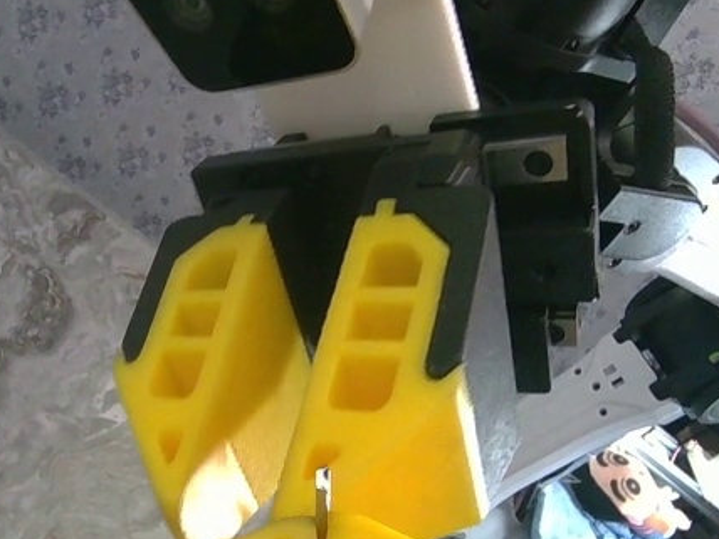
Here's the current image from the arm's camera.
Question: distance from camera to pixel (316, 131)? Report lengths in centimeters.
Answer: 17.0 cm

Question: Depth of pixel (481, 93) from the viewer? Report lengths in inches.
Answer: 7.9 in

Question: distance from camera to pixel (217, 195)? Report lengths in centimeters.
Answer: 15.6 cm

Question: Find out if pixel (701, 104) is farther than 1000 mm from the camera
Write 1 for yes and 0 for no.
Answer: 0

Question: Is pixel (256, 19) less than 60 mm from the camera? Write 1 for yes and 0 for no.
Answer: 0

